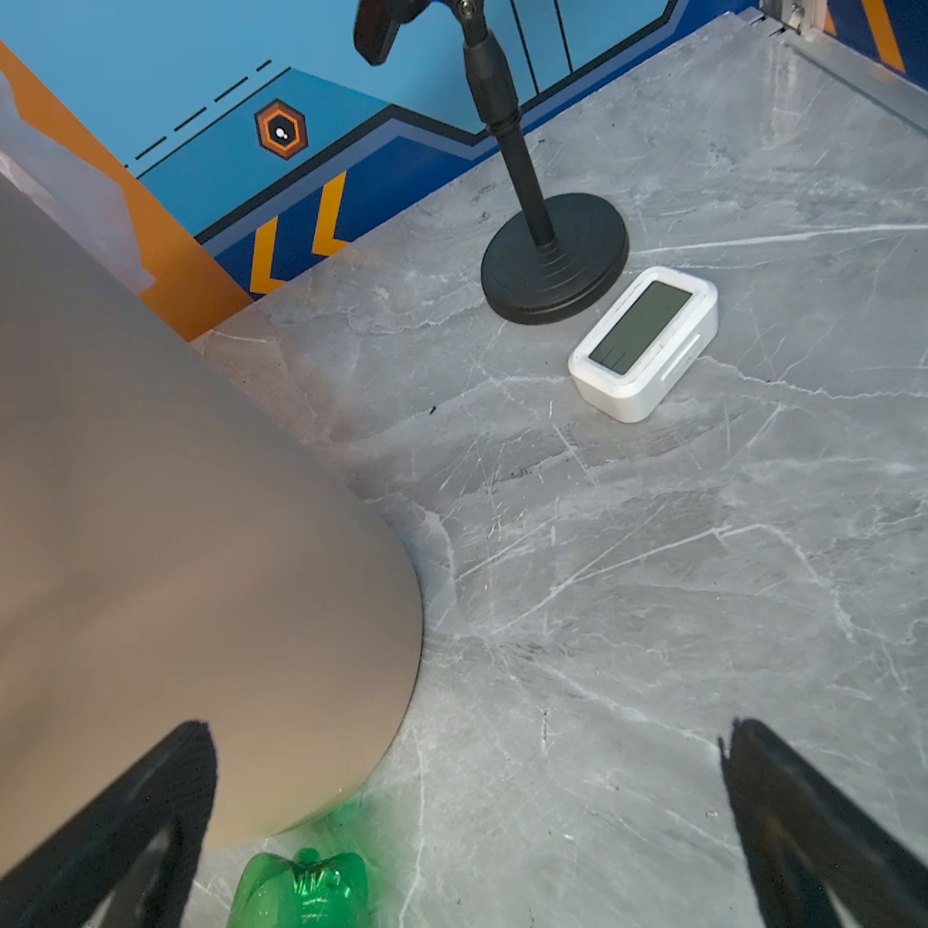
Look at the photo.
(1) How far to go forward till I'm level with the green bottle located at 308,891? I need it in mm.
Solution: About 65 millimeters.
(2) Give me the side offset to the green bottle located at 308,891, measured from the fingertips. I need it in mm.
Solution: 70 millimeters to the left.
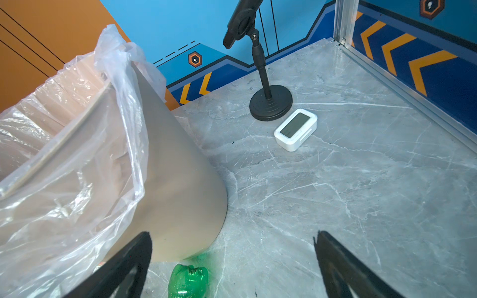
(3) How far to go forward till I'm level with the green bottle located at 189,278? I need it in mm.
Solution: About 84 millimeters.
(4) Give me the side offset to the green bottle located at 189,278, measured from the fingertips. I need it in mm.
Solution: 65 millimeters to the left.
